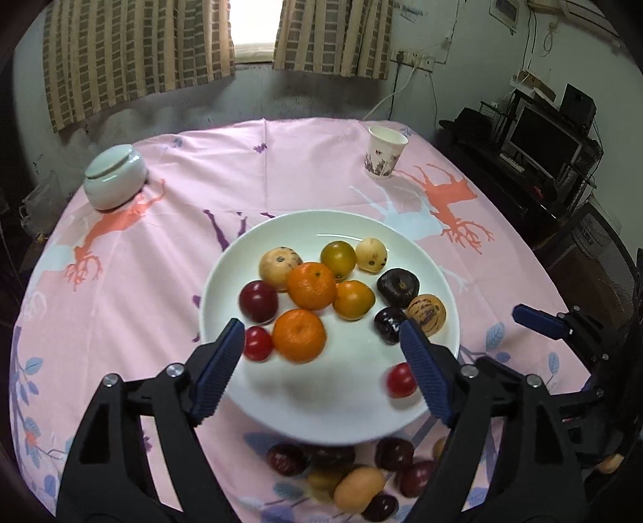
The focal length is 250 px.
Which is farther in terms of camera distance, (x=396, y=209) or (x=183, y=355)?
(x=396, y=209)

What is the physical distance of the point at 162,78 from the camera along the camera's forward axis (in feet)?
1.832

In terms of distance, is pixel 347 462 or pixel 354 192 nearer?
pixel 347 462

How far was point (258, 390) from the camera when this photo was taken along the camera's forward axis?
18.5 cm

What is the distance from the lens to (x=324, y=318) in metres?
0.245

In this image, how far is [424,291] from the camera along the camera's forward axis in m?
0.264

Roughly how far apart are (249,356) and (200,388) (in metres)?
0.139

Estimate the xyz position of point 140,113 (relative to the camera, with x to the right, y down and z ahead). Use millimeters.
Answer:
(-788, -617, 720)

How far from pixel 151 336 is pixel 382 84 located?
48.39 inches

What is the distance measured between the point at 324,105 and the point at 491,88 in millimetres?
1045

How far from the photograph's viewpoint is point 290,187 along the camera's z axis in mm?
393

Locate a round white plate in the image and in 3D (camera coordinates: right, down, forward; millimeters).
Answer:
[356,362], at (33, 101, 217)

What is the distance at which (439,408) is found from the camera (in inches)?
2.63

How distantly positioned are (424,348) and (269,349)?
0.476 feet

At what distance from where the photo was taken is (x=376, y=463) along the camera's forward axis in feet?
0.498

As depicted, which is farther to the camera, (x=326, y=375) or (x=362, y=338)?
(x=362, y=338)

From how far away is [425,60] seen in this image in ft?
2.799

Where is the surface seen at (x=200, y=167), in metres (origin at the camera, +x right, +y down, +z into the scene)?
(-0.229, -0.167, 0.408)
